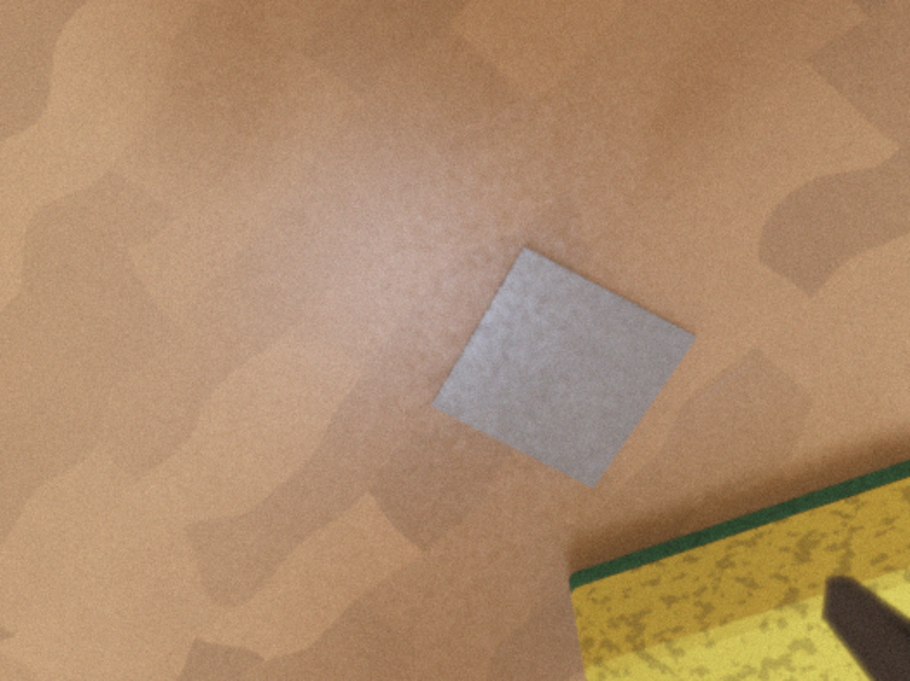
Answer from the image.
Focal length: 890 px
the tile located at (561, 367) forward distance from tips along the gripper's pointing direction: 11.6cm
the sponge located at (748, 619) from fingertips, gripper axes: right 8.1cm, down 5.5cm, forward 7.7cm
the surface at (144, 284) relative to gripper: left 5.9cm, up 0.8cm, forward 12.9cm
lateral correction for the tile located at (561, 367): right 4.6cm
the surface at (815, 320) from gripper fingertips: 15.2cm
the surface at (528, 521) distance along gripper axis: 12.0cm
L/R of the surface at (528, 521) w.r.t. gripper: right
